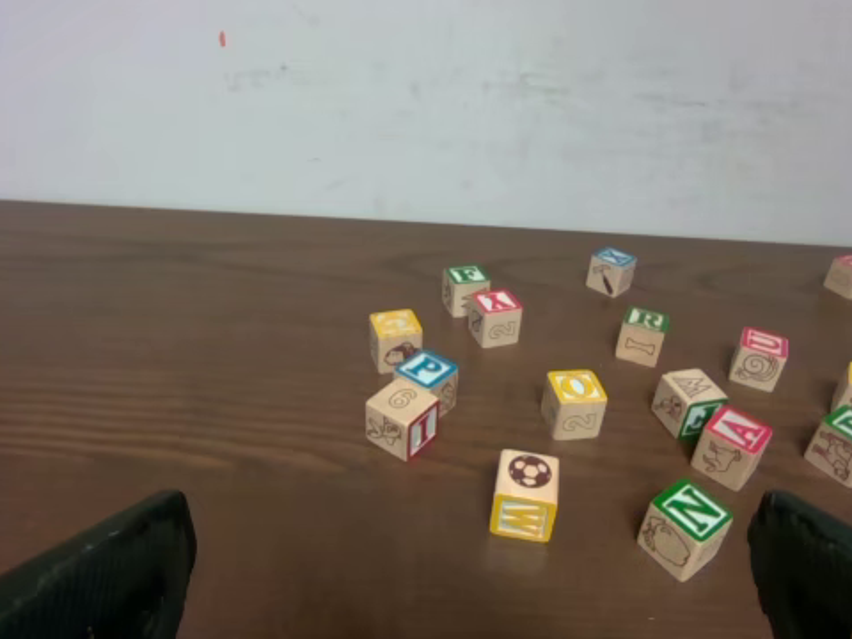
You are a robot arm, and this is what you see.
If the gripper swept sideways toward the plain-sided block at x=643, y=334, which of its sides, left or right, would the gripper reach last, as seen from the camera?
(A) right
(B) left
A
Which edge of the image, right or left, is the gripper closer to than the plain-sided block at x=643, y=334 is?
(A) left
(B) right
A
